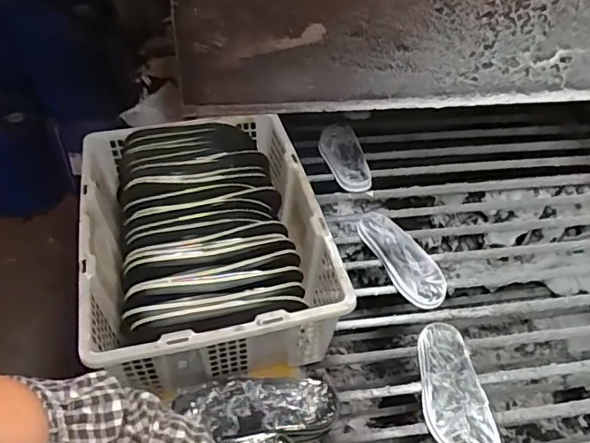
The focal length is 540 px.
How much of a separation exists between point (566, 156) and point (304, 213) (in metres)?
0.83

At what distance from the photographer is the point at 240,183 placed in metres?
0.85

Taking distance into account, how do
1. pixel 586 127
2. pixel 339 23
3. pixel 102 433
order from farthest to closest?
pixel 586 127, pixel 339 23, pixel 102 433

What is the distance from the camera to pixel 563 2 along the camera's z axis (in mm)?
975

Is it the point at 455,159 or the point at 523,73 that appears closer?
the point at 523,73

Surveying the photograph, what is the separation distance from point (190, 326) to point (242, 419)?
0.511 feet

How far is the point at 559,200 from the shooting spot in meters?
1.23

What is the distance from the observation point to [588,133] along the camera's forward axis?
136.2cm

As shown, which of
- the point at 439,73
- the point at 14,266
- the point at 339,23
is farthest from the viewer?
the point at 14,266

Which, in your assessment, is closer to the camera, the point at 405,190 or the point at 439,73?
the point at 439,73

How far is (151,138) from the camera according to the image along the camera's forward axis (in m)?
0.96

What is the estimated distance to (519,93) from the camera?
107.8cm

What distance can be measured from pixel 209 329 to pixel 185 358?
0.278 feet

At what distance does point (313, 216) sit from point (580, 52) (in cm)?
66.3

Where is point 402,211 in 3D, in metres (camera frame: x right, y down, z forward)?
(0.237, -0.021, 1.185)

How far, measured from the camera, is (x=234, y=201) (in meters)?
0.81

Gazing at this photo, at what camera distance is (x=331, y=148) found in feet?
3.99

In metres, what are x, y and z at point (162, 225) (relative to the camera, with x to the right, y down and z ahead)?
(-0.191, 0.006, 0.774)

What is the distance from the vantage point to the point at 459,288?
4.570 ft

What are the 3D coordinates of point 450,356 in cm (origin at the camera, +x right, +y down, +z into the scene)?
(25.0, 21.6, 86.2)

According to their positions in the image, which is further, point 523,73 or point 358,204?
point 358,204

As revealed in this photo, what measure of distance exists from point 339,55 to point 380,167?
35.7 cm

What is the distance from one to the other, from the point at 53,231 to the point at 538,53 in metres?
1.73
